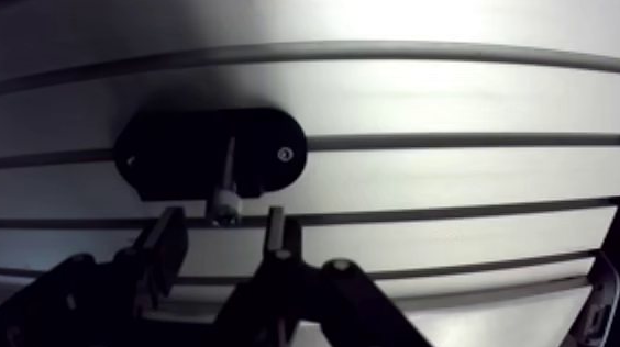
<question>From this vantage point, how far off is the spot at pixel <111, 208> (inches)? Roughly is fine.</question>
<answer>9 inches</answer>
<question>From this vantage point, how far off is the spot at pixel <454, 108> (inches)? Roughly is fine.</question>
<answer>8 inches</answer>
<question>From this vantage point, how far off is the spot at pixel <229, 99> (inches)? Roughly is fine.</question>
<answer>8 inches</answer>
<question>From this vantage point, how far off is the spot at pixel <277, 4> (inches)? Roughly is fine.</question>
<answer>7 inches</answer>
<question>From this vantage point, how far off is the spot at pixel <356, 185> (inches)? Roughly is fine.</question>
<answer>9 inches</answer>
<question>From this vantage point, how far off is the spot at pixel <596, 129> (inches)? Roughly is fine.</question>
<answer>9 inches</answer>
